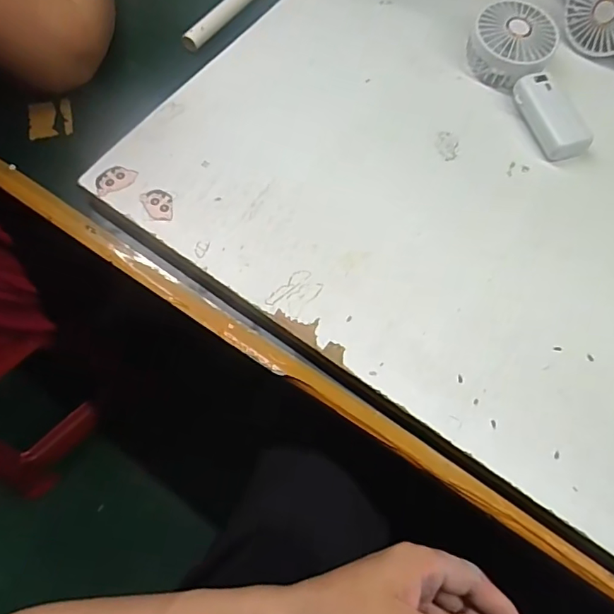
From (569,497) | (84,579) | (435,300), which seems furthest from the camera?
(84,579)

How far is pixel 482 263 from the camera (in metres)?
0.47

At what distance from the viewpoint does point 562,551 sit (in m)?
0.39

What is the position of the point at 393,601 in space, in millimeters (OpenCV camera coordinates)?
(52, 176, 301)

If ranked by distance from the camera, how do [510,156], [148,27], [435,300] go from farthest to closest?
[148,27]
[510,156]
[435,300]

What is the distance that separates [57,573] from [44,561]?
45 millimetres

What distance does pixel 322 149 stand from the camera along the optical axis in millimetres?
517

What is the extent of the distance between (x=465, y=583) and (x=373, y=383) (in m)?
0.15

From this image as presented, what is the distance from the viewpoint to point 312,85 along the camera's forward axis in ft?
1.85

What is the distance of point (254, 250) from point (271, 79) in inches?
8.73

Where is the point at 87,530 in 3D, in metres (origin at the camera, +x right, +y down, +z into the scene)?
(-0.490, 0.500, 1.124)

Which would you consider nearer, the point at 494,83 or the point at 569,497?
the point at 569,497

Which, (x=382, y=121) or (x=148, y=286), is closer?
(x=148, y=286)

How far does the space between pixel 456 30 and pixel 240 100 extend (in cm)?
28.0

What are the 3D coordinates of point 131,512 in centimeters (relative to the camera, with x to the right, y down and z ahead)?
(-39.8, 46.6, 114.4)

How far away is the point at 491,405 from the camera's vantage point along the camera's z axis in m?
0.41

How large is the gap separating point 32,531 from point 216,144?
1.08 m

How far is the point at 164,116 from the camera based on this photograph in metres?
0.53

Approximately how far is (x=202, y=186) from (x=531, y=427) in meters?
0.37

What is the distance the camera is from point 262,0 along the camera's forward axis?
0.62 meters

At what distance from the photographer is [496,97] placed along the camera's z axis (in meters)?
0.56

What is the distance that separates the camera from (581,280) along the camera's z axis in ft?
1.55
